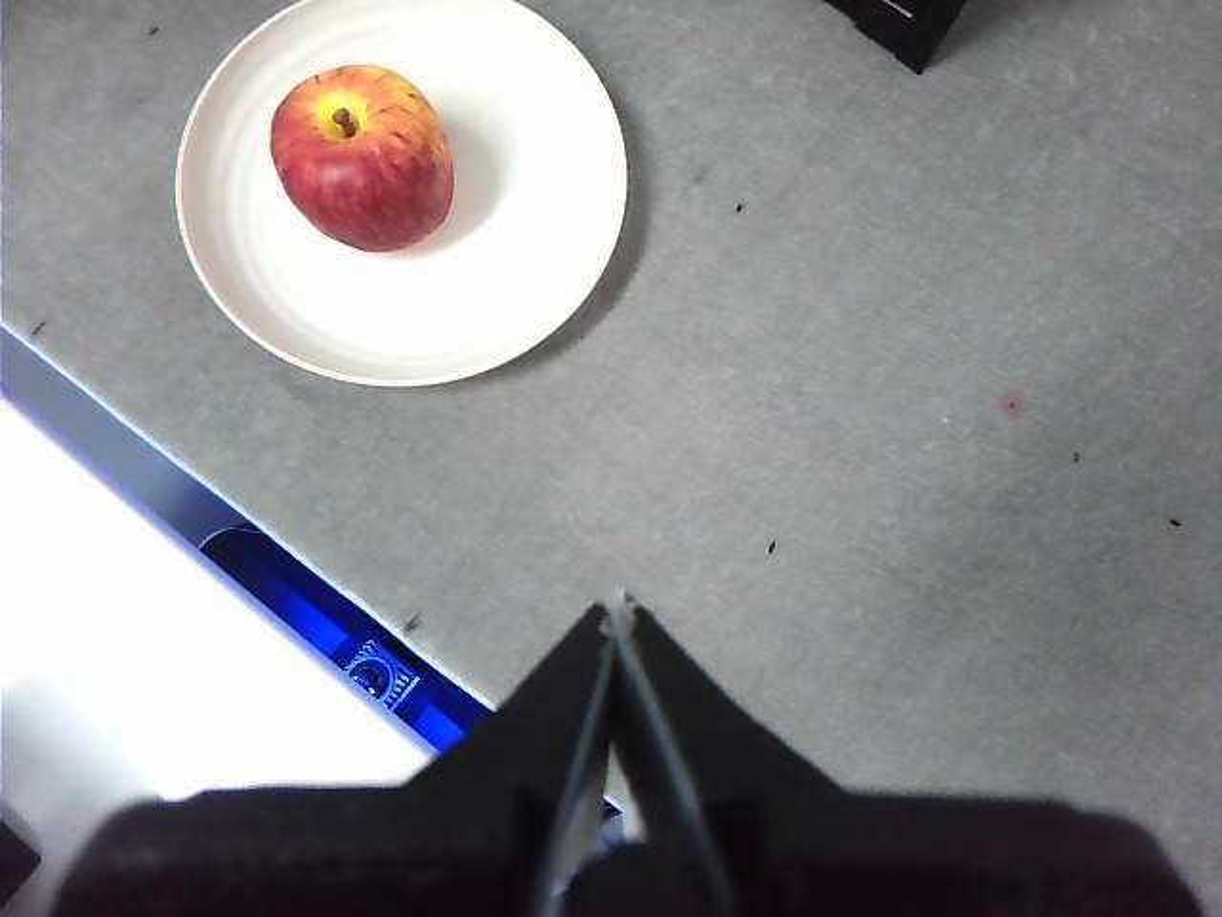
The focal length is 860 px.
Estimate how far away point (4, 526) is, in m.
0.373
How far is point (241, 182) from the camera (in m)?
0.397
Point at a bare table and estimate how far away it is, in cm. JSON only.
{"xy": [917, 440], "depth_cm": 39.8}
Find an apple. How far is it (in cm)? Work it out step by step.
Location: (365, 157)
Endpoints: (289, 197), (439, 122)
Size in pixels = sqrt((439 - 289)^2 + (197 - 122)^2) = 168 px
Actual size: about 6.9 cm
Distance from the camera = focal length * actual size / size in pixels = 860 * 6.9 / 168 = 35.3 cm
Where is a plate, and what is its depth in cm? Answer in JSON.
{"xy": [518, 213], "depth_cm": 40.8}
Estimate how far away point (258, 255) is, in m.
0.391
